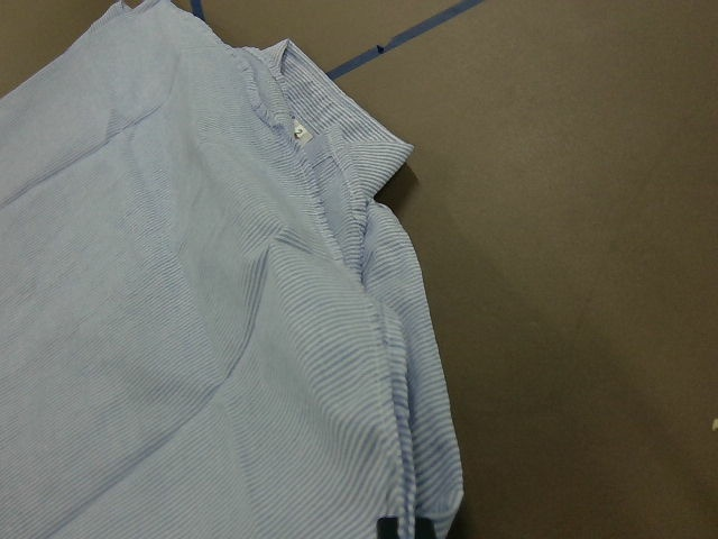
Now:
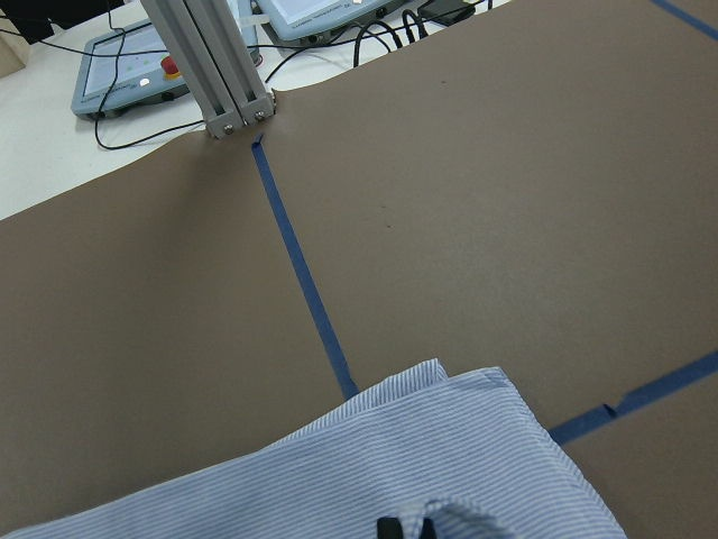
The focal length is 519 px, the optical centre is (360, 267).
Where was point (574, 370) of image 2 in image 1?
[364, 27]
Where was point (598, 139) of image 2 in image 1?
out of view
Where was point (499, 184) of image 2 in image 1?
out of view
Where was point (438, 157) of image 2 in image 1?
out of view
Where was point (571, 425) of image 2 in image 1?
[349, 63]
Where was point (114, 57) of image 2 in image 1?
out of view
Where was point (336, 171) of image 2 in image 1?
out of view
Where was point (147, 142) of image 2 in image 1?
out of view
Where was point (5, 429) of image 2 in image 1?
out of view
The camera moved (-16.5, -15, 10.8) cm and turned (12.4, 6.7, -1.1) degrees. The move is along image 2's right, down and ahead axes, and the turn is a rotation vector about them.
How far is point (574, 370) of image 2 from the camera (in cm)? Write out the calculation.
Same point in image 1: (364, 27)
Lens distortion: small
Corrected for the turn = (364, 27) rotated by (-12.4, -6.7, 1.1) degrees = (308, 151)
Disparity in x = 308 − 574 = -266 px
Pixels from centre = 308 − 360 = -52 px
Depth = (focal length × move right − pixels from centre × move ahead) ÷ disparity = (519 × (-16.5) − (-52) × 10.8) ÷ (-266) = (-8563.5 − (-561.6)) ÷ (-266) = -8001.9 ÷ (-266) = 30.1 cm
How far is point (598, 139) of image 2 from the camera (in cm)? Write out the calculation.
Same point in image 1: out of view, so can't triangulate
Estimated depth ≈ 39.9 cm
